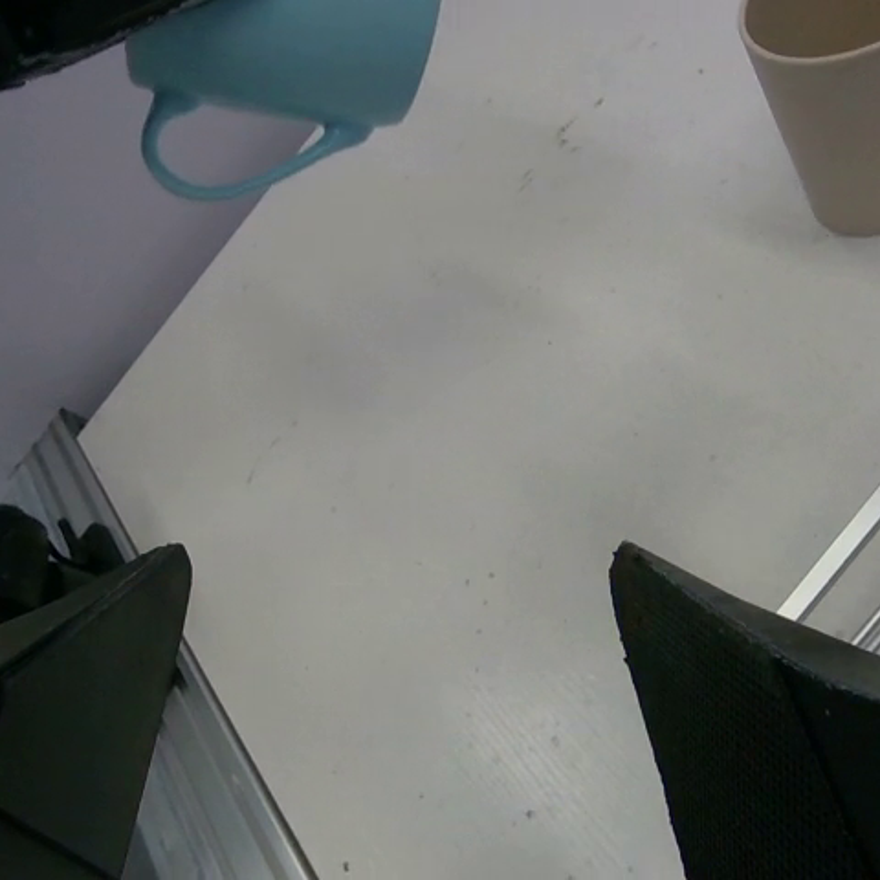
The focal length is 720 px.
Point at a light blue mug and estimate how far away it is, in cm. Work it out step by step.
Location: (338, 65)
Endpoints: (153, 99), (413, 99)
Span in pixels = 413 - 153 = 260 px
Physical span ~ 9.5 cm
Distance = focal length * physical span / span in pixels = 720 * 9.5 / 260 = 26.3 cm
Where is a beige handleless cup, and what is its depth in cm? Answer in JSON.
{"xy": [862, 77], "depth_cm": 27.6}
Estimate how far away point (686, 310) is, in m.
0.411
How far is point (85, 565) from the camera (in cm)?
59.6
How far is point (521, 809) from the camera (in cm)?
34.9
